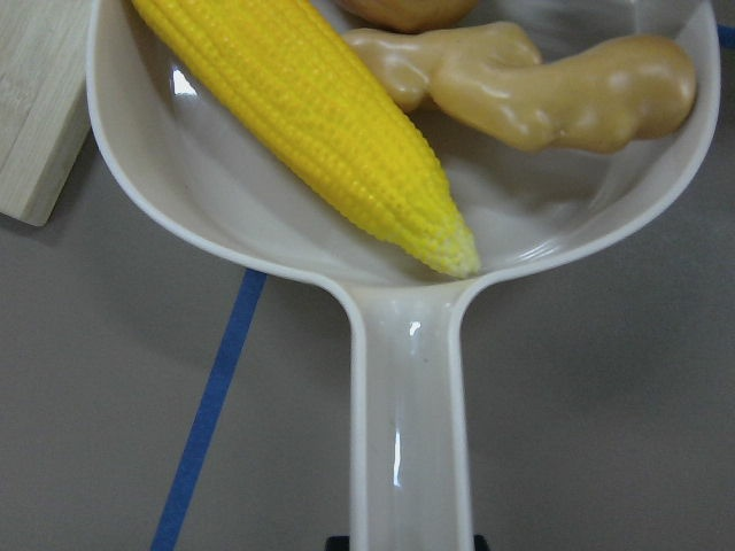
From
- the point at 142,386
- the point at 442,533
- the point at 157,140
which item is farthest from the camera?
the point at 142,386

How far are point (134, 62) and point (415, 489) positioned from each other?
188 millimetres

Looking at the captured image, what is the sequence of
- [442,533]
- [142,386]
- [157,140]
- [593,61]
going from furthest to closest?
[142,386] > [157,140] > [593,61] > [442,533]

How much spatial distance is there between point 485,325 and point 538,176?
6.7 cm

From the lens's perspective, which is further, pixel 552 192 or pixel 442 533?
pixel 552 192

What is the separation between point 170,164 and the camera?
21.8 cm

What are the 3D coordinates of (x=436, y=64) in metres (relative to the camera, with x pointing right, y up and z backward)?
(0.025, 0.077, -0.193)

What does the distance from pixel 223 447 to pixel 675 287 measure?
0.666ft

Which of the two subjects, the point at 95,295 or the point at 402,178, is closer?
the point at 402,178

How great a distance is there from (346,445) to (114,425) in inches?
4.12

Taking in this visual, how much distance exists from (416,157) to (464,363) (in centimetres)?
8.9

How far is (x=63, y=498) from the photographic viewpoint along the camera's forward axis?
0.235 meters

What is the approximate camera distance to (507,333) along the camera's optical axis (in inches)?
8.89

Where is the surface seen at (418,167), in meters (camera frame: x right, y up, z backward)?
(0.018, 0.041, -0.194)

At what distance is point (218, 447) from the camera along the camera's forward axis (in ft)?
0.758

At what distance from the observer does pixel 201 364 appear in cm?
23.7

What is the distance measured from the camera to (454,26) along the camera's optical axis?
231mm

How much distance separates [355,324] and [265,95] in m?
0.095

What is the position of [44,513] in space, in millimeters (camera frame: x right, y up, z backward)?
(-143, -104, -235)

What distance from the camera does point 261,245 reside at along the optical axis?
0.222 m

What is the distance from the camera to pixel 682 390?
216 mm

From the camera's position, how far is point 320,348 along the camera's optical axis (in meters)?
0.233

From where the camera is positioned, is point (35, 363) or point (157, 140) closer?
point (157, 140)
